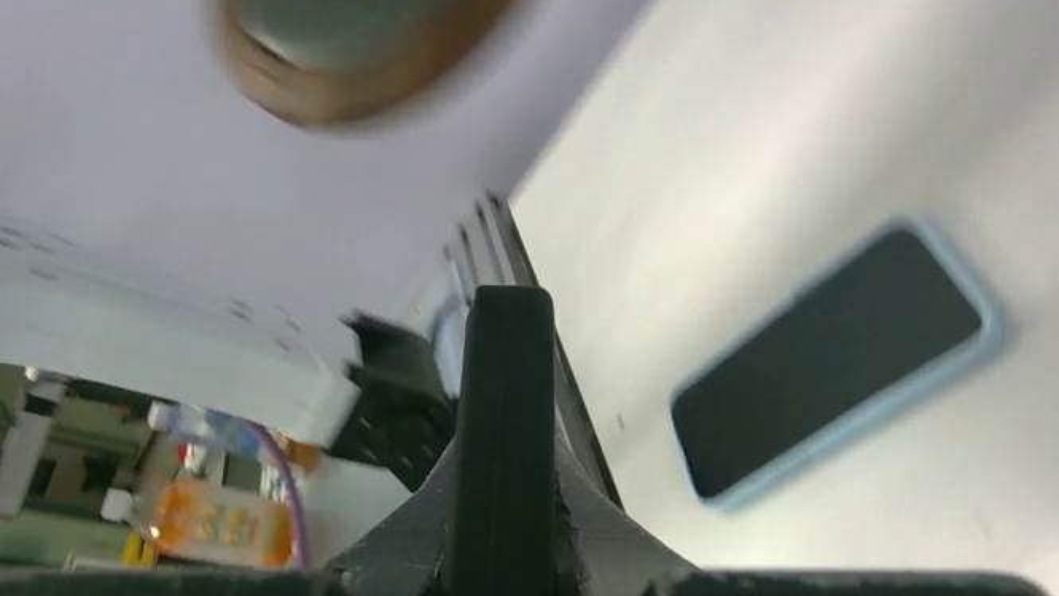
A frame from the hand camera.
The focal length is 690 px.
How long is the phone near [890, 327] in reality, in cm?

About 14.7 cm.

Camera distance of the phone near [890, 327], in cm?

About 27.8 cm.

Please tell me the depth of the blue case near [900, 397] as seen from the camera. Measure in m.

About 0.270 m.

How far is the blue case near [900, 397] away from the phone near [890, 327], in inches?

About 1.2 in.

